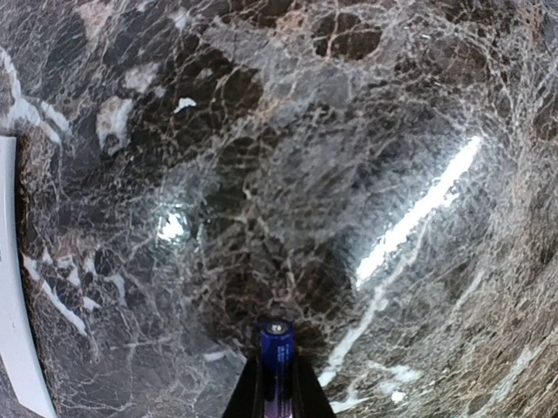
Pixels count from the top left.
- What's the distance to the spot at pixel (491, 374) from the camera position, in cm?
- 10 cm
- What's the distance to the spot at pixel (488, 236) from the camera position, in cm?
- 8 cm
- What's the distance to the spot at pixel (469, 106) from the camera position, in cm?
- 7 cm
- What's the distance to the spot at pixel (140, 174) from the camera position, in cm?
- 8 cm
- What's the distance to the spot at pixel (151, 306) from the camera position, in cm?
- 9 cm
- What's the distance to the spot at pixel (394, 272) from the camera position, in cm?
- 9 cm
